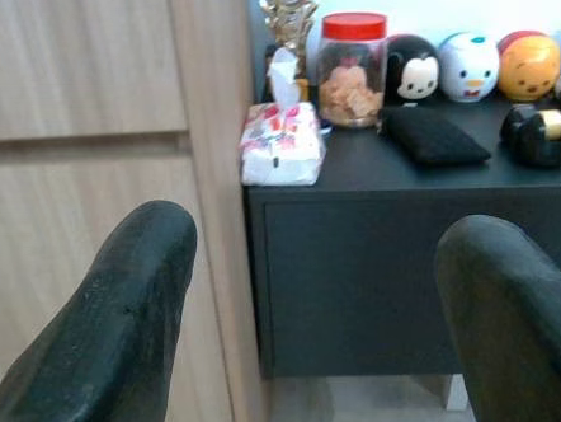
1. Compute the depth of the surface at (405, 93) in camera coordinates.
roughly 0.861 meters
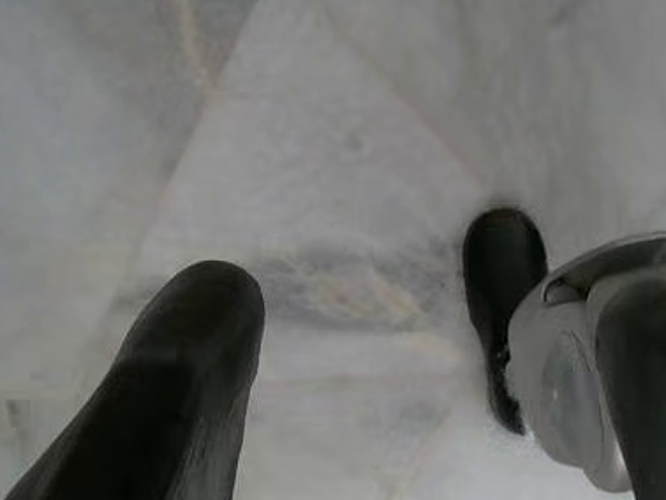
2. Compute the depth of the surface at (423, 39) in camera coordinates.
roughly 0.582 meters
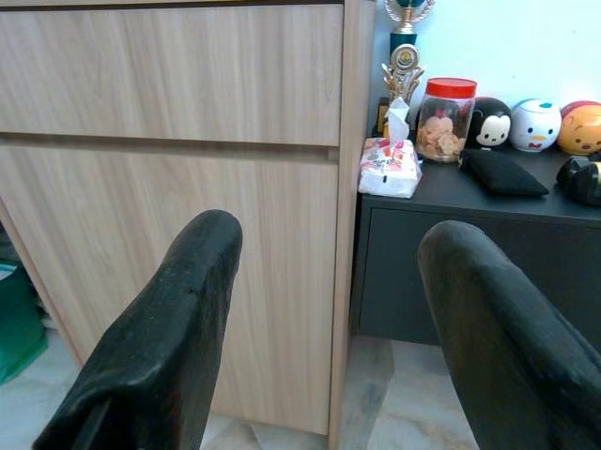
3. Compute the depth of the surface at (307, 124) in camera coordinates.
roughly 0.443 meters
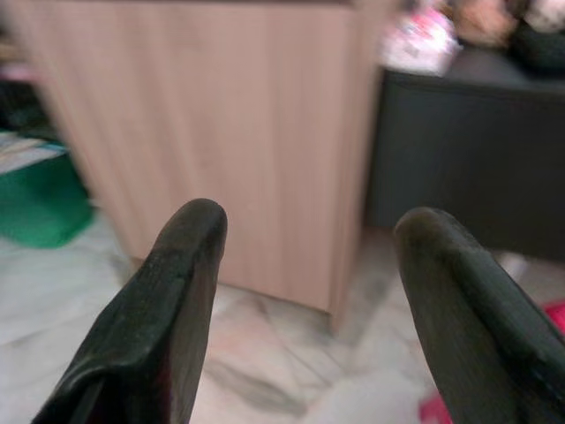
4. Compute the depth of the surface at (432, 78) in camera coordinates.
roughly 0.564 meters
